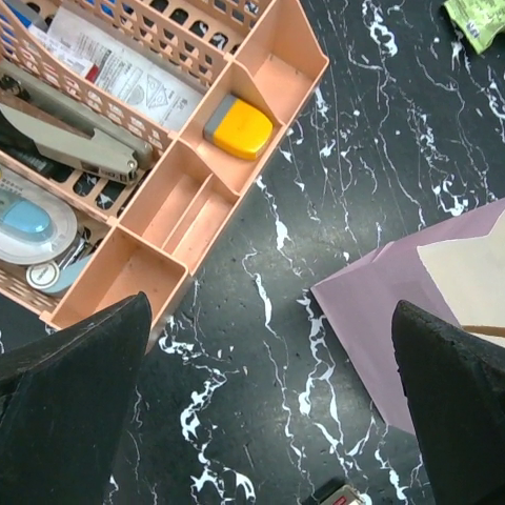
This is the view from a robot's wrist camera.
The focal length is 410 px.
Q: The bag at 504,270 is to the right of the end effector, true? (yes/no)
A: Yes.
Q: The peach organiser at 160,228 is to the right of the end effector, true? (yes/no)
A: No.
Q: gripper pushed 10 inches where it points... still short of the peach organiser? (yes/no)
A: No.
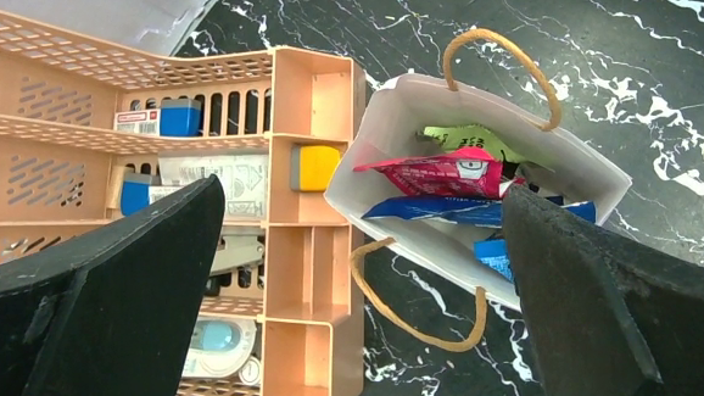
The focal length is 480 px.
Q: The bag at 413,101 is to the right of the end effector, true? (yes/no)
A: Yes.
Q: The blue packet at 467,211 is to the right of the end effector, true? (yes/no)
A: Yes.
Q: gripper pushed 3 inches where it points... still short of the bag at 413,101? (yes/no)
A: Yes.
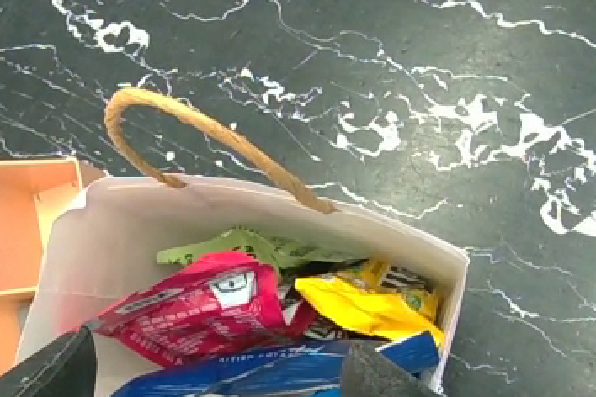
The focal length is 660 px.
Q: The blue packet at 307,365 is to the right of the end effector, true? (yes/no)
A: Yes.
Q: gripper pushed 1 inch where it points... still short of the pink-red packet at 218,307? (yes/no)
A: Yes.
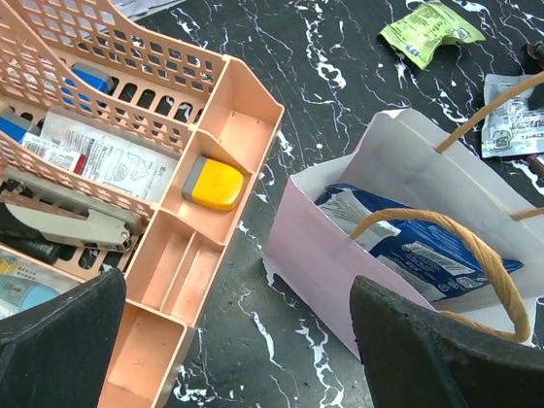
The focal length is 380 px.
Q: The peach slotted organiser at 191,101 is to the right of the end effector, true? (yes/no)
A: No.
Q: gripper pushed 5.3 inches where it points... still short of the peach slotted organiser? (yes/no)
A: Yes.
